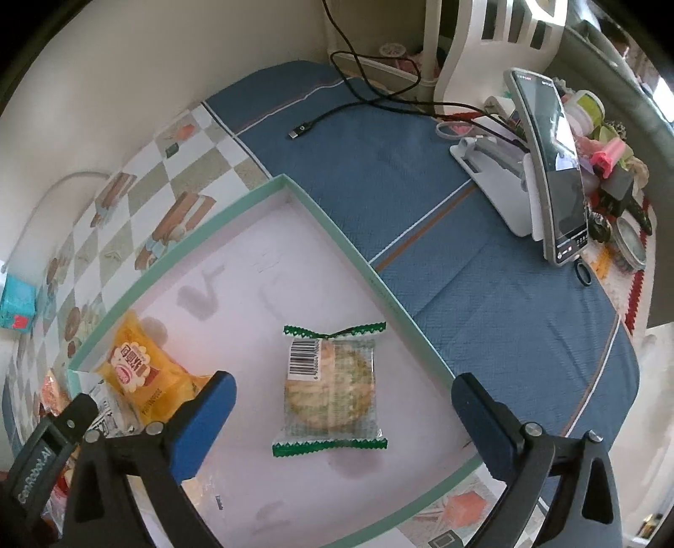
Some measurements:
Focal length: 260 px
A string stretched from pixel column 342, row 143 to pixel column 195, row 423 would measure 24 centimeters.
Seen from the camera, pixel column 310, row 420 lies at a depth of 13 centimeters.
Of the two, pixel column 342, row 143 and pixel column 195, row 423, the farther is pixel column 342, row 143.
